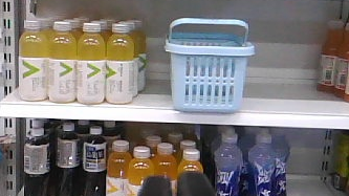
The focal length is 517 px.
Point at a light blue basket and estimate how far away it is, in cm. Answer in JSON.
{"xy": [209, 64], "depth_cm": 110.7}
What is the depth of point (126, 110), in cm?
115.8
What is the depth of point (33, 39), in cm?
115.0
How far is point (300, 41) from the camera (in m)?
1.489
